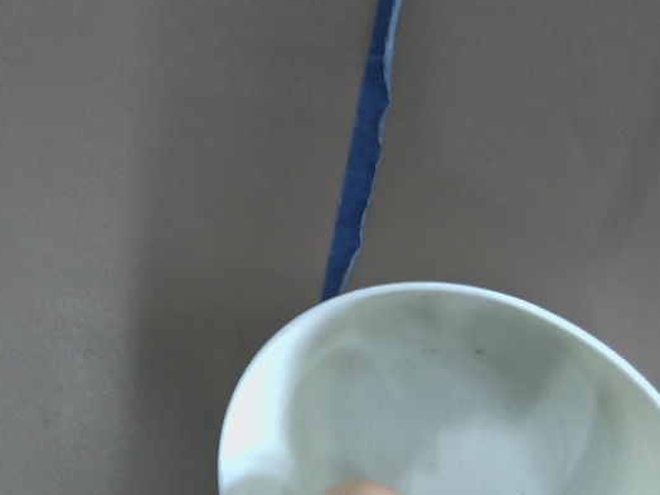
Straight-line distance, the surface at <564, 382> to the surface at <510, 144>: 2.8 inches.
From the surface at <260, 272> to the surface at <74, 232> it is 3.3 inches.
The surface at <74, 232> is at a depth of 9.1 inches.
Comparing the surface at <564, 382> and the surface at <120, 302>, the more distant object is the surface at <120, 302>.
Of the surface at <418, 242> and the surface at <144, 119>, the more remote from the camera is the surface at <144, 119>.
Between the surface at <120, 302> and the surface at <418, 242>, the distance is 4.8 inches.
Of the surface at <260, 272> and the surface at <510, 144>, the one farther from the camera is the surface at <260, 272>.
